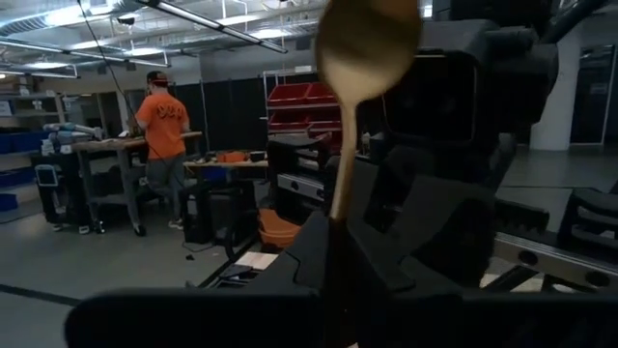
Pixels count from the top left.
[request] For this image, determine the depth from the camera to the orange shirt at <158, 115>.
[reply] 296 cm
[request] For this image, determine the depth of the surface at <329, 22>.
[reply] 10 cm
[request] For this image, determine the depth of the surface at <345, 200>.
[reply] 10 cm
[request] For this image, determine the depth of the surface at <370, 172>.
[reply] 15 cm
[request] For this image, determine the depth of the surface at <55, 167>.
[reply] 342 cm
